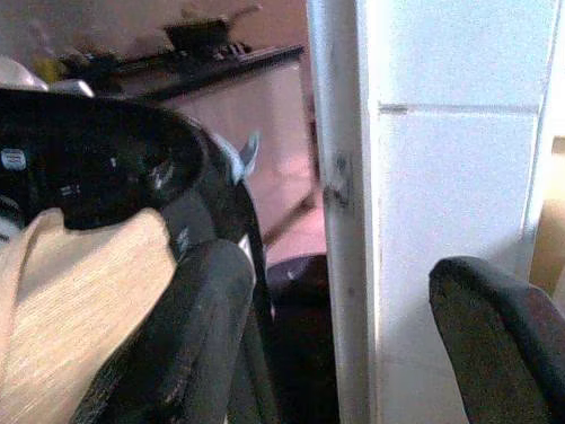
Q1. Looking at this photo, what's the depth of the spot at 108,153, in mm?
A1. About 327 mm from the camera.

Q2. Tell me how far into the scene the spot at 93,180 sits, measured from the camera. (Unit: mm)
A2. About 326 mm.

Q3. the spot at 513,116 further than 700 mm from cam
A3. No.

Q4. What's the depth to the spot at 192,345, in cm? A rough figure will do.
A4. I'd estimate 7 cm.

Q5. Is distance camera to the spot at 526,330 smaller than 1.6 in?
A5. No.

